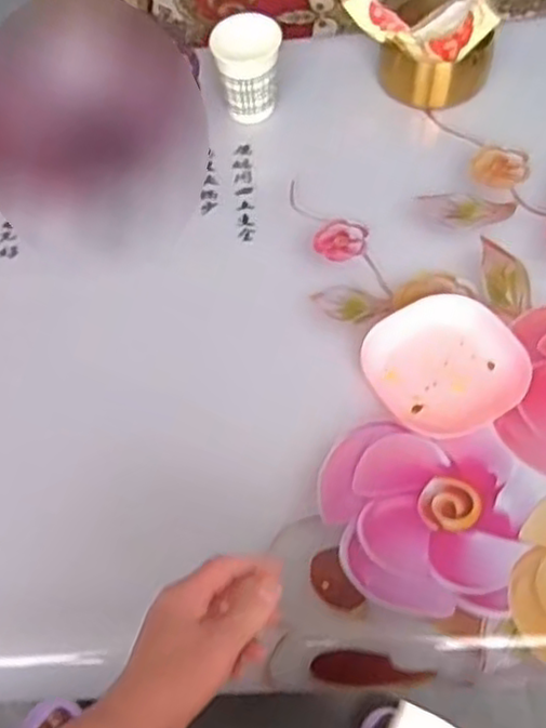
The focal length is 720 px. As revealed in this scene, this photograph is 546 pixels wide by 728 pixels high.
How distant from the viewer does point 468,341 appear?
0.655 m

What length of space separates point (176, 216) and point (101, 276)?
0.324 ft

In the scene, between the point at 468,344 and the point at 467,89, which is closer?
the point at 468,344

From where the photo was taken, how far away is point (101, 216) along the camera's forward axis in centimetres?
76.5

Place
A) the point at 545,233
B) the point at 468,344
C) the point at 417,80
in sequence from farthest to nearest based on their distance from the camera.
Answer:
the point at 417,80 > the point at 545,233 > the point at 468,344

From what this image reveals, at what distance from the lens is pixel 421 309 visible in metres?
0.662

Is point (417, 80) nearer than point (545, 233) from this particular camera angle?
No

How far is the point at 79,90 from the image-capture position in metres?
0.790

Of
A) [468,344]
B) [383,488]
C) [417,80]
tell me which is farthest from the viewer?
[417,80]

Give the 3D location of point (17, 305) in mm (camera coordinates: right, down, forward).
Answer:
(-249, -53, 709)

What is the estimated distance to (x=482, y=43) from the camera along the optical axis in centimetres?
79.9

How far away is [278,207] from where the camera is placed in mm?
756

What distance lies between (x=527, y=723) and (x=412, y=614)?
0.439 m

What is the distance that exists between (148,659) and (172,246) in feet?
1.531

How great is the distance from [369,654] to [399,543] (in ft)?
0.295

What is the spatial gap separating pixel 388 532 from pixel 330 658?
0.358 ft

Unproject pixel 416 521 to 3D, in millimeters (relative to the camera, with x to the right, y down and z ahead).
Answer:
(115, 129, 575)

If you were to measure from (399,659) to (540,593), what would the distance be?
12.0cm

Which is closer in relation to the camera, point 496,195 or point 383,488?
point 383,488

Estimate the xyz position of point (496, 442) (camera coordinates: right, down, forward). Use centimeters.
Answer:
(18.5, 6.9, 60.6)

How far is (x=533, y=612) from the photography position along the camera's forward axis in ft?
1.759

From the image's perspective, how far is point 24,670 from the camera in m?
0.567

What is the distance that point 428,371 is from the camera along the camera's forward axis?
646mm
